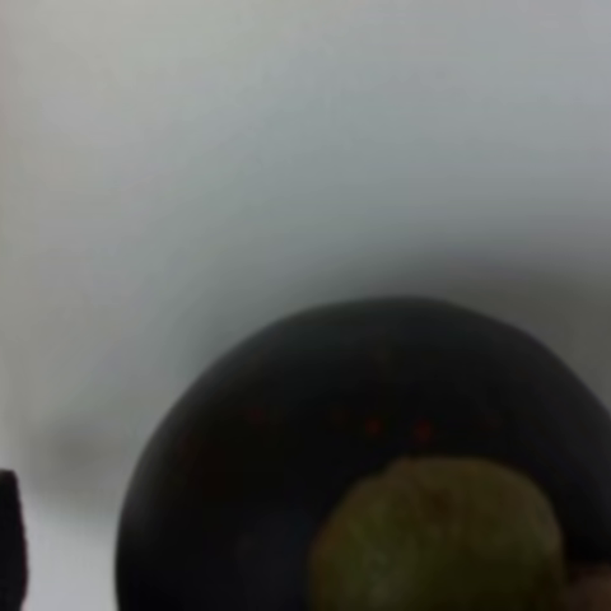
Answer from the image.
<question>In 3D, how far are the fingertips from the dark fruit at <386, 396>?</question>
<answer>approx 36mm</answer>
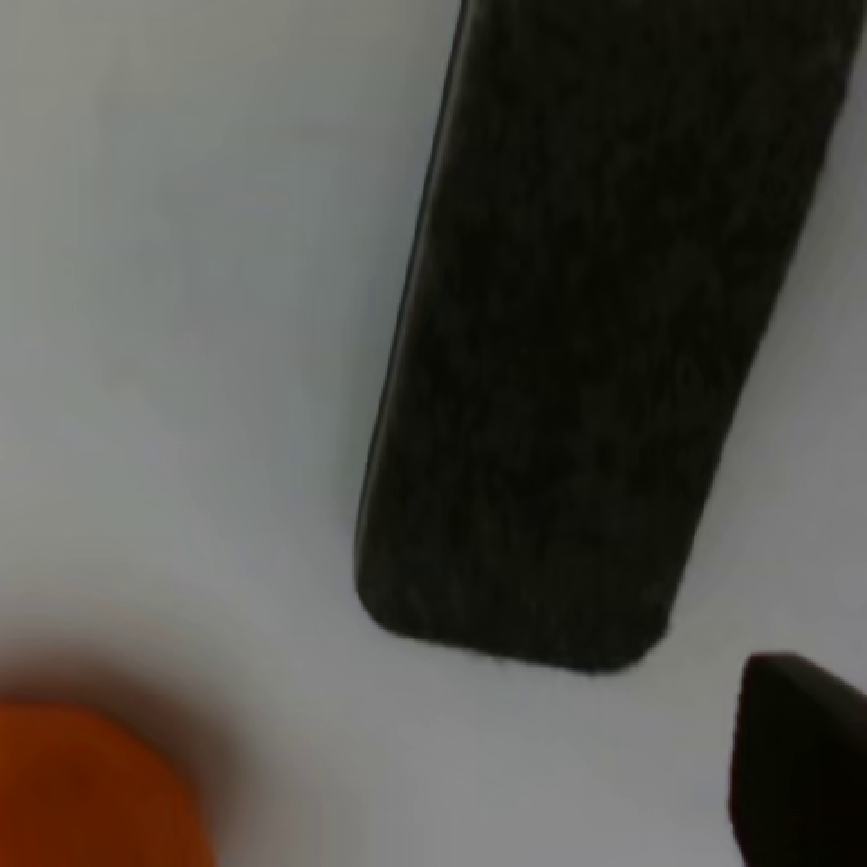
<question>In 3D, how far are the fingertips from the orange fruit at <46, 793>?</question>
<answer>approx 78mm</answer>
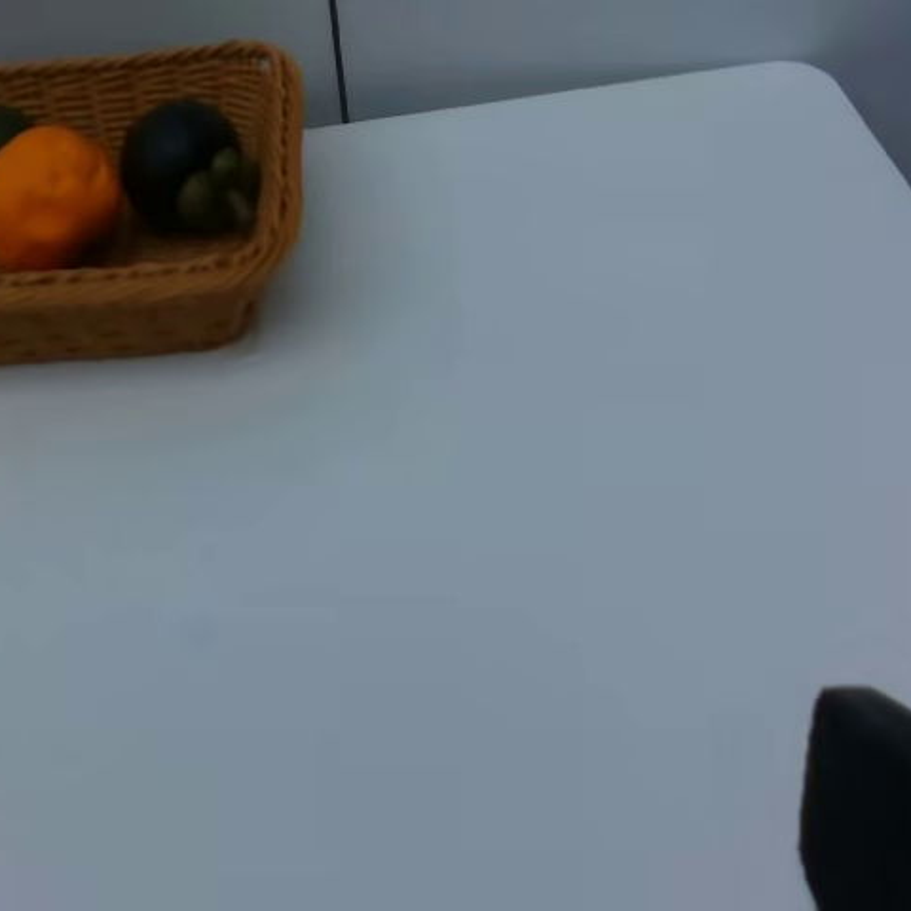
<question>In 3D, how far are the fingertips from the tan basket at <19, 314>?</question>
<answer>approx 410mm</answer>
